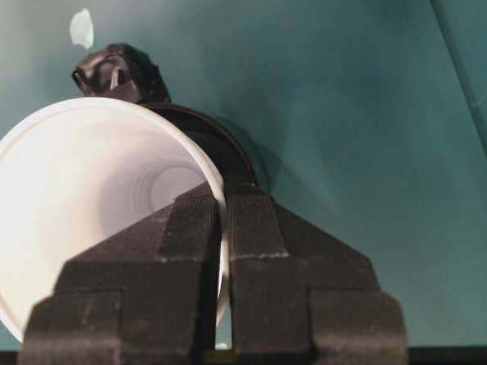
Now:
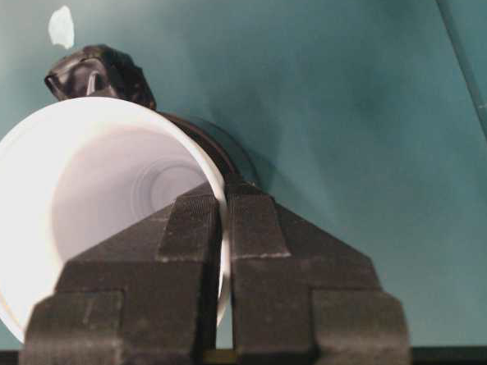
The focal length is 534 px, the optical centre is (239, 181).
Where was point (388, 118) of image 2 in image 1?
[387, 114]
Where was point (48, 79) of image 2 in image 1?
[75, 74]
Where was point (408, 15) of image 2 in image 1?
[406, 18]
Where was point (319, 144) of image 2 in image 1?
[322, 139]
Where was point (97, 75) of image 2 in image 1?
[120, 71]
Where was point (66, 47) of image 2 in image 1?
[86, 46]
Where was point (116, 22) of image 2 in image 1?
[133, 23]
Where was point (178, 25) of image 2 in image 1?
[191, 27]
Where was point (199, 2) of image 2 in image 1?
[212, 5]
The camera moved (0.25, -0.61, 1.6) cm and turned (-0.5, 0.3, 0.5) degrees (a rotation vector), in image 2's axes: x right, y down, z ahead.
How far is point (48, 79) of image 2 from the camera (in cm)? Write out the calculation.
In image 1: (75, 74)
Lens distortion: small
Without the rotation = (75, 74) rotated by (0.5, -0.3, -0.5) degrees = (71, 70)
Shift in x = 71 − 48 = 23 px
Pixels from centre = 71 − 239 = -168 px
Depth = (focal length × move right − pixels from centre × move ahead) / shift = (534 × 0.25 − (-168) × 1.6) / 23 = (133.5 − (-268.8)) / 23 = 402.3 / 23 = 17.5 cm
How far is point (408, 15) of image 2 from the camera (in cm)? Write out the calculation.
In image 1: (406, 18)
Lens distortion: small
Without the rotation = (406, 18) rotated by (0.5, -0.3, -0.5) degrees = (402, 12)
Shift in x = 402 − 408 = -6 px, too small to triangulate
Depth ≈ 22.5 cm
